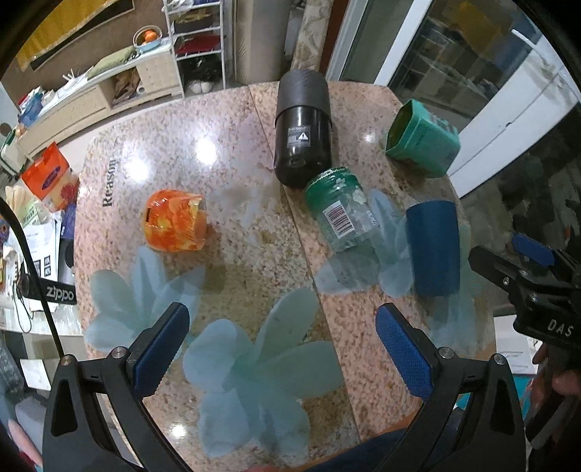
### Estimate how far from the lens the point at (x=213, y=271) is. Report lengths in inches.
That's 9.4 in.

### What distance separates the point at (x=368, y=145) from the camera? Report lengths in inches.
The camera is 12.5 in from the point at (x=368, y=145).

### distance camera the point at (x=271, y=219)
Report lengths in inches.
10.4 in, roughly.

### Guess how far the point at (x=275, y=309) is from the lens. Report lengths in inches.
The depth is 9.2 in.

### Which of these two is further from the camera: the point at (x=407, y=98), the point at (x=109, y=186)?
Looks like the point at (x=407, y=98).

### Estimate how far from the lens the point at (x=243, y=194) is. Report lengths in inches.
Estimated at 10.5 in.

